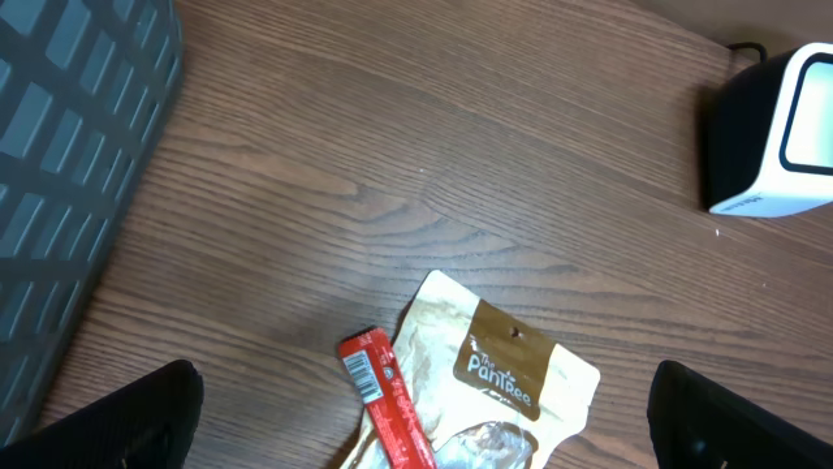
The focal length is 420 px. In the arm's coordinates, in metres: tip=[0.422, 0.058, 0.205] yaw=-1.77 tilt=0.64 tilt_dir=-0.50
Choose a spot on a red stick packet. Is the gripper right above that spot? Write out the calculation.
Red stick packet: pixel (366, 352)
Going straight down, the gripper lands at: (352, 327)
Gap right in the picture: about 0.009 m
Gap up in the picture: about -0.014 m
Picture right, in the arm's axes = (cos(yaw), sin(yaw)) = (cos(-1.77), sin(-1.77)) = (-0.198, -0.980)
Picture up, in the arm's axes = (-sin(yaw), cos(yaw)) = (0.980, -0.198)
Move = gap right * picture right + gap up * picture up = 0.009 * (-0.198, -0.980) + (-0.014) * (0.980, -0.198) = (-0.016, -0.006) m
Goal = tip + move = (0.422, 0.058) + (-0.016, -0.006) = (0.406, 0.052) m
Length of the move = sqrt((-0.016)^2 + (-0.006)^2) = 0.017 m
Lined up (within 0.02 m)? 0.017 < 0.02, so yes
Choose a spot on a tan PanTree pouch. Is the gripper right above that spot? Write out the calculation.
Tan PanTree pouch: pixel (501, 386)
Going straight down, the gripper lands at: (352, 327)
Gap right in the picture: about 0.100 m
Gap up in the picture: about -0.038 m
Picture right, in the arm's axes = (cos(yaw), sin(yaw)) = (cos(-1.77), sin(-1.77)) = (-0.198, -0.980)
Picture up, in the arm's axes = (-sin(yaw), cos(yaw)) = (0.980, -0.198)
Move = gap right * picture right + gap up * picture up = 0.100 * (-0.198, -0.980) + (-0.038) * (0.980, -0.198) = (-0.057, -0.090) m
Goal = tip + move = (0.422, 0.058) + (-0.057, -0.090) = (0.365, -0.032) m
Length of the move = sqrt((-0.057)^2 + (-0.090)^2) = 0.107 m
Lined up (within 0.02 m)? 0.107 >= 0.02, so no
